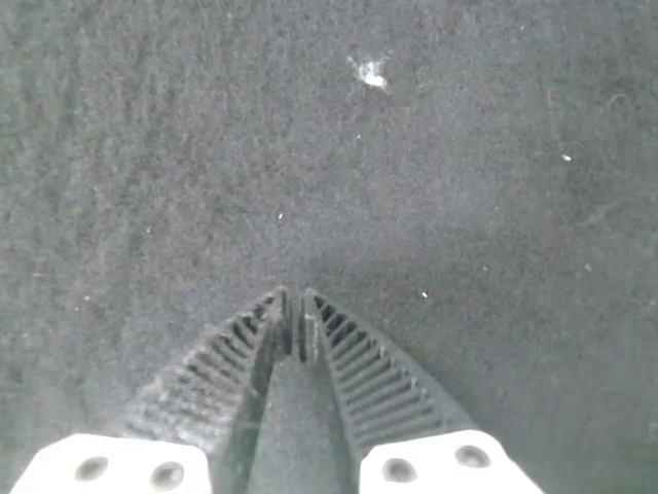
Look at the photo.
Relative to the camera, pixel (527, 199) sits at a depth of 13.8cm.
The distance from the camera to pixel (341, 193) is 13.7cm.
From the lens, pixel (464, 204) is about 13.8cm away.
